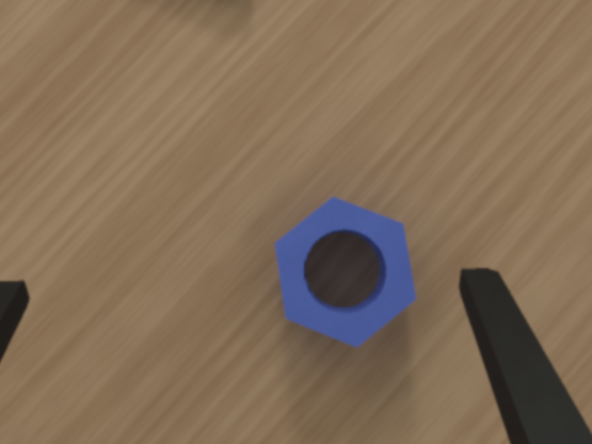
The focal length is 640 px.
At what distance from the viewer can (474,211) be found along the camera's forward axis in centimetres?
17.5

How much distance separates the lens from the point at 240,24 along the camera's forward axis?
18.0cm

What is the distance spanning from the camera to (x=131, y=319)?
177 millimetres

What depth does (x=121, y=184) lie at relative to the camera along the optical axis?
7.05 inches

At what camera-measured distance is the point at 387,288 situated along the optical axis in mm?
158

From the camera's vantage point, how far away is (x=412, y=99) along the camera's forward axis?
0.583 feet

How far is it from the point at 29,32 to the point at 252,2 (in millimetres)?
65

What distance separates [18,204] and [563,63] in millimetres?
157

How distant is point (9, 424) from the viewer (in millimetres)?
176

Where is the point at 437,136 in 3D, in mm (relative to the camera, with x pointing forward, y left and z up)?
(177, -39, 24)

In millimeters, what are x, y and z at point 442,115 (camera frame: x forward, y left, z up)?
(177, -41, 30)

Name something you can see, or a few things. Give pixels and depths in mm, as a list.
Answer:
- nut (390, 272): 158 mm

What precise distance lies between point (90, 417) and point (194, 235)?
5.6cm

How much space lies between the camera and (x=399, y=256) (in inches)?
6.23

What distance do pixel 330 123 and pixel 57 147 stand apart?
78mm
